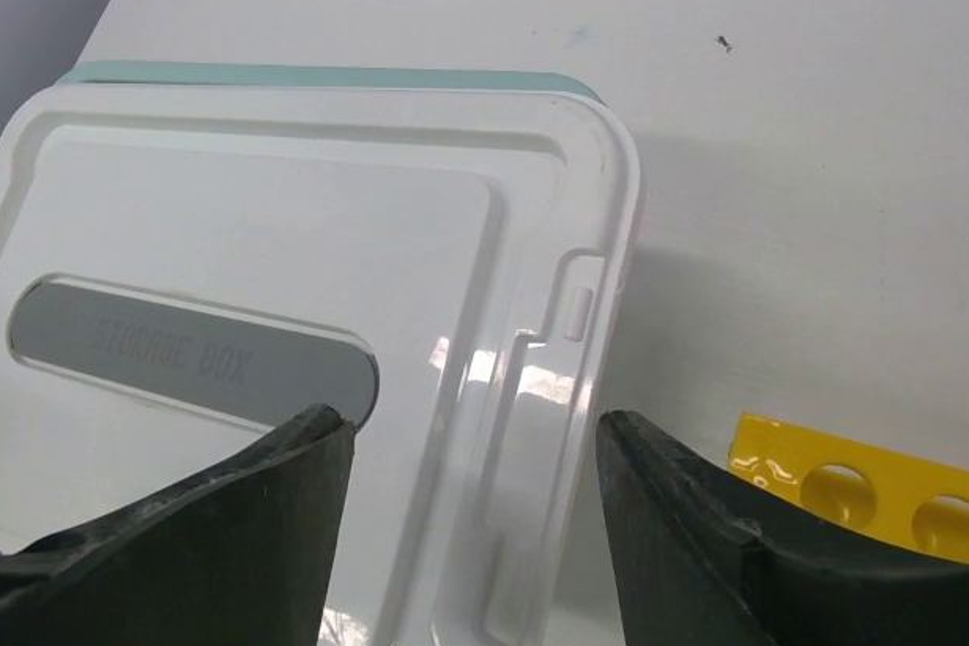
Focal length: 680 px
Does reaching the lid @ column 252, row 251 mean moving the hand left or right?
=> Left.
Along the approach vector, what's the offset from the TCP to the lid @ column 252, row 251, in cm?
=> 10cm.
